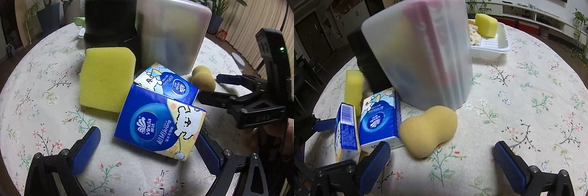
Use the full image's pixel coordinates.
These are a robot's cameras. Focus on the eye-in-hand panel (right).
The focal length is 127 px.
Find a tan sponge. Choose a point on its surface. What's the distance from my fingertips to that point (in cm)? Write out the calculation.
Where the fingertips would meet: at (442, 141), depth ≈ 12.9 cm
Tan sponge: at (429, 130), depth ≈ 10.4 cm
Forward = object depth - fingertip depth = 10.4 - 12.9 = -2.5 cm
Right of the fingertips ≈ -1.1 cm
Down from the fingertips ≈ -1.6 cm
Straight-line distance = sqrt(forward^2 + right^2 + down^2) = sqrt((-2.5)^2 + (-1.1)^2 + (-1.6)^2) = 3.2 cm
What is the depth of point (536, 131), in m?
0.11
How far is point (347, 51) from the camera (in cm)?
218.6
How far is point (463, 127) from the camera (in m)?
0.14
